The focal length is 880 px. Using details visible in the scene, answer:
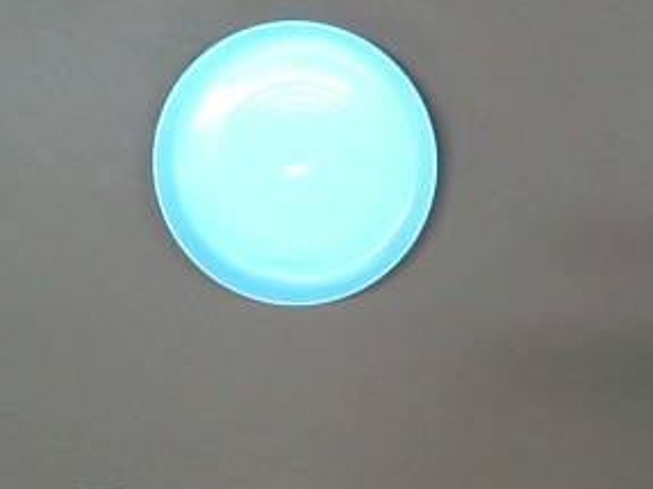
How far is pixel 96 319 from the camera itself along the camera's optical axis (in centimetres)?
63.0

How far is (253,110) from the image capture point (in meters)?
0.59

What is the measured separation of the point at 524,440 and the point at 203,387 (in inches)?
8.80

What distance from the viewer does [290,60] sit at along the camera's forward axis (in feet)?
1.92

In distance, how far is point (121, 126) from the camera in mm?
613

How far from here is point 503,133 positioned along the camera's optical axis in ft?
1.90

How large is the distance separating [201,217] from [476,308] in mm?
195

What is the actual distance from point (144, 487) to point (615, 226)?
37.2 centimetres

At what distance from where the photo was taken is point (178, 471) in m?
0.64

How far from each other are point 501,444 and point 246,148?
10.46 inches

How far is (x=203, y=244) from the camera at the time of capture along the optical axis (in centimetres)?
60.4

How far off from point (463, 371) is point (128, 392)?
23.1 centimetres

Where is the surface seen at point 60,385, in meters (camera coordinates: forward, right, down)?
(0.639, -0.180, 0.097)

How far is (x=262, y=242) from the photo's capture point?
60.4 centimetres

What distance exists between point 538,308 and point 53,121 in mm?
350

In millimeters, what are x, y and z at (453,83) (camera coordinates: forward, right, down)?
(579, 85, -108)

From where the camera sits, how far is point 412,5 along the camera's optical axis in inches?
22.72

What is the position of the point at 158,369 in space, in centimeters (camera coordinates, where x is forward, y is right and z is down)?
(62.8, -11.3, 8.5)
